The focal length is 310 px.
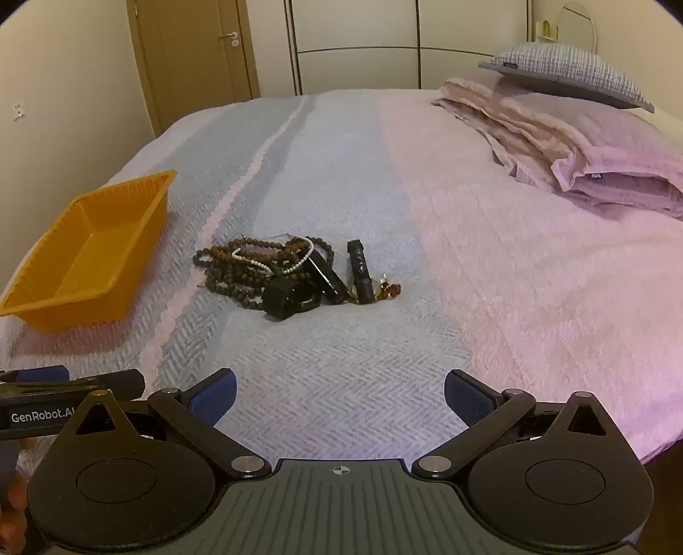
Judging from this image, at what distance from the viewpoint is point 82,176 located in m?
1.32

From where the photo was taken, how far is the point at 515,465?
1.96 inches

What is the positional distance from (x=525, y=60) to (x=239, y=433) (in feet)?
2.80

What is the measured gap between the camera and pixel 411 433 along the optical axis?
191mm

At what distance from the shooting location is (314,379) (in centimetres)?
22.2

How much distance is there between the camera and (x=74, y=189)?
4.165ft

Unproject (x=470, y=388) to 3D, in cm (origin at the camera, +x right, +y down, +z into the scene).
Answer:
(4.6, 3.3, 10.2)

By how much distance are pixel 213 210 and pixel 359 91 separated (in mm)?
1039

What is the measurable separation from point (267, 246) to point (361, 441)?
10.31 inches

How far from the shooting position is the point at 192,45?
1579mm

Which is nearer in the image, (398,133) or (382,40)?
(398,133)

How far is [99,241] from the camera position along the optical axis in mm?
399

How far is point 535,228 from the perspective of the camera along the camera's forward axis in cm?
37.2

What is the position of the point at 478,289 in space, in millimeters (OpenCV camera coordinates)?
(142, -5, 302)

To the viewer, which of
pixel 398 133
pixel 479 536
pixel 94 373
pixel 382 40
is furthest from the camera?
pixel 382 40

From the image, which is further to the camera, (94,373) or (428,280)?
(428,280)

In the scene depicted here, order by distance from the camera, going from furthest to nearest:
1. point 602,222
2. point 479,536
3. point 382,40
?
point 382,40 → point 602,222 → point 479,536

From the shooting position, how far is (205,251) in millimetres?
375

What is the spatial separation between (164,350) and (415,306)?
0.772 feet

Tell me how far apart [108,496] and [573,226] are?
530 mm

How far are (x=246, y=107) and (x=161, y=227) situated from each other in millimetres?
932

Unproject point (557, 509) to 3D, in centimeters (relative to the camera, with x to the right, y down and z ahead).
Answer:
(3.8, 3.7, 3.6)

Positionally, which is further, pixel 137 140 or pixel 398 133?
pixel 137 140
